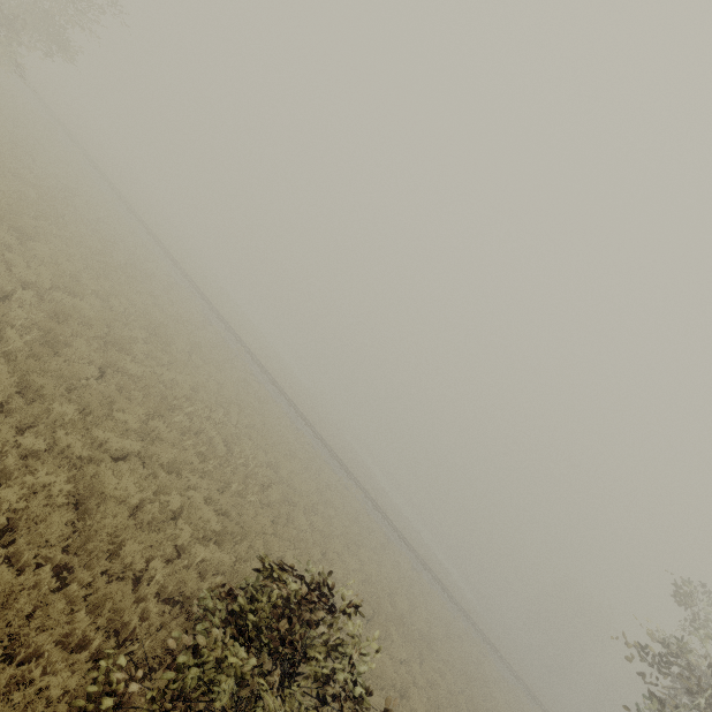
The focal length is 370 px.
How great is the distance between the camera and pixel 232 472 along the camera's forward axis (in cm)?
1185

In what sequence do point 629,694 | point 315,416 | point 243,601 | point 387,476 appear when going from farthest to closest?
point 387,476
point 629,694
point 315,416
point 243,601

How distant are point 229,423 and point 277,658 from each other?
36.1 ft

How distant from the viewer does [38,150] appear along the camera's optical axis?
20395 millimetres

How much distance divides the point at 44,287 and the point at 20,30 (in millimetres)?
16644

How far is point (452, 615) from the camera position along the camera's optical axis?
2755cm

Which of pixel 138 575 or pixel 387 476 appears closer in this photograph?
pixel 138 575

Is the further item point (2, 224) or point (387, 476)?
point (387, 476)

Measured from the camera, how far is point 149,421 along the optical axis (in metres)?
9.82

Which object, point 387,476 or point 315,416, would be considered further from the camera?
point 387,476

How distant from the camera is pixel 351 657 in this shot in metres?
4.79

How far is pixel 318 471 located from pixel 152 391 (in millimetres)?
14870

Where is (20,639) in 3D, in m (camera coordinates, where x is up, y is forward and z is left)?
(-3.40, 4.44, 4.02)

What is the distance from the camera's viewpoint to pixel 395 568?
22139mm

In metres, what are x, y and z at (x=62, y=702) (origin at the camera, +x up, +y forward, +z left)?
(-3.76, 4.03, 3.19)

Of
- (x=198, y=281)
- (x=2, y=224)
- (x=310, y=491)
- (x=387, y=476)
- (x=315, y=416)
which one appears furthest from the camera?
(x=387, y=476)

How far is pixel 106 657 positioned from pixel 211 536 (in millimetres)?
3870

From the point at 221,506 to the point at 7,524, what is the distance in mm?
5206

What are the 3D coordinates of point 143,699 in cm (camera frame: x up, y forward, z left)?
(-442, 475, 273)

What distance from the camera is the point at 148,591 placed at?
6.26m

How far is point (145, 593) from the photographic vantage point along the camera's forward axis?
6.25m

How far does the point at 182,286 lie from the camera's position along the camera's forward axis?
86.5ft
